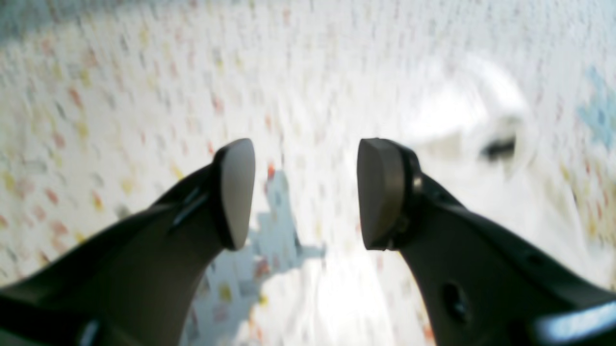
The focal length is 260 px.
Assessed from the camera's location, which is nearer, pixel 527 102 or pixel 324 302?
pixel 324 302

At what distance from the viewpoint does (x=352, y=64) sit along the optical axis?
0.328 m

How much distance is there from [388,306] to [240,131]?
233 mm

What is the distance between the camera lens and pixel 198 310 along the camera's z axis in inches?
9.16

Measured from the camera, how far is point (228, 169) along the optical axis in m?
0.090

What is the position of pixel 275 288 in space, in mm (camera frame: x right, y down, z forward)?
(-35, 105, 243)

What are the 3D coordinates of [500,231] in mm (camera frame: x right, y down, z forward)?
(44, 13, 61)

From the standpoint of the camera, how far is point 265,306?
0.780 ft

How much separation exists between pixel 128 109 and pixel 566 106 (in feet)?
1.737

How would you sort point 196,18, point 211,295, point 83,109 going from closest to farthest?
point 211,295 → point 83,109 → point 196,18

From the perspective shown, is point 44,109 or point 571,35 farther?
point 571,35

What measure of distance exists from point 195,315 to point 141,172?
150mm

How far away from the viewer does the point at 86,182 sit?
0.258 metres

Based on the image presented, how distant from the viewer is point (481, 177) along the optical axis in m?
0.291

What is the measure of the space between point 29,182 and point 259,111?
23.7cm

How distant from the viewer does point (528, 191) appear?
0.950 ft

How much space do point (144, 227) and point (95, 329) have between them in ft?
0.072

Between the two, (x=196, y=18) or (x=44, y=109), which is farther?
(x=196, y=18)

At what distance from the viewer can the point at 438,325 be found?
73 mm

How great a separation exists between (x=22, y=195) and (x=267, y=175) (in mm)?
236

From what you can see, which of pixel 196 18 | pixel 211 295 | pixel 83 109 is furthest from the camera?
pixel 196 18

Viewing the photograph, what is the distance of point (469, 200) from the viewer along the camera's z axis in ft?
0.923

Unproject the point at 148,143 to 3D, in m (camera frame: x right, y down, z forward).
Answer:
(-0.174, -0.034, 0.277)
